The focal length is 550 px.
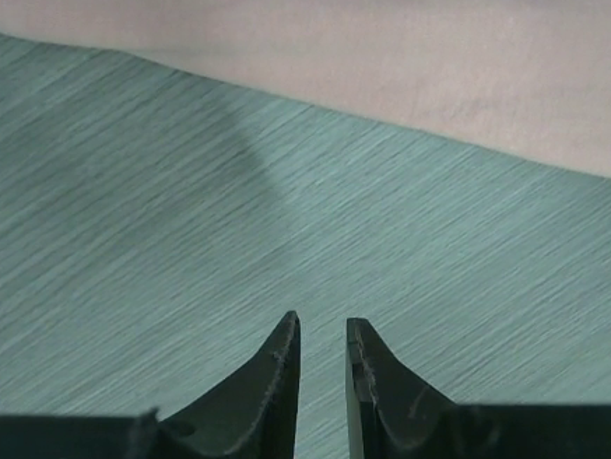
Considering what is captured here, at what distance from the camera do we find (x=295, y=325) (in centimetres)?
14.1

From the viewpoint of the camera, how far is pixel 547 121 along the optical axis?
228mm

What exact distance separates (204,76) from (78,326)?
0.11 metres

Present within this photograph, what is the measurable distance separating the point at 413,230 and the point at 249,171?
0.243 feet

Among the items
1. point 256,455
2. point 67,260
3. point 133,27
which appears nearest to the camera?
point 256,455

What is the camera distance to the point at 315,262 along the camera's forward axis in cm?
22.9

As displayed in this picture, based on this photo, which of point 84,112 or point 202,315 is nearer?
point 84,112

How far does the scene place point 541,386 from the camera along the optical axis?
0.28 meters

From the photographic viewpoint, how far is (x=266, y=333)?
0.772ft

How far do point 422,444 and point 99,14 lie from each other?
18.5 centimetres

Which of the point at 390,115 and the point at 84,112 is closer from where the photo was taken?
the point at 84,112

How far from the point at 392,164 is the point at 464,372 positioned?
4.50 inches

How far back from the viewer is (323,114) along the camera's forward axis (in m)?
0.21

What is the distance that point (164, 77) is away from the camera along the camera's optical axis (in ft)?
0.64

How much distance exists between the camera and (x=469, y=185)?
9.12 inches

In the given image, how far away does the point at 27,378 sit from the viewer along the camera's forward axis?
22.1 cm

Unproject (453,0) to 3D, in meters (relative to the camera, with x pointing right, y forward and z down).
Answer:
(0.056, 0.206, -0.085)

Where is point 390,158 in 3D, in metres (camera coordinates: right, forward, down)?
(0.035, 0.221, -0.028)

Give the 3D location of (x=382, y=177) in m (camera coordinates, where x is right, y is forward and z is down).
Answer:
(0.031, 0.223, -0.021)

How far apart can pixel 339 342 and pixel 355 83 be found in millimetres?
111

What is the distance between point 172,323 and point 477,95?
154 mm

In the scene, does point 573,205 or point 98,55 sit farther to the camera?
point 573,205

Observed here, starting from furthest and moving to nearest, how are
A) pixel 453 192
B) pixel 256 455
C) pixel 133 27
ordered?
1. pixel 453 192
2. pixel 133 27
3. pixel 256 455
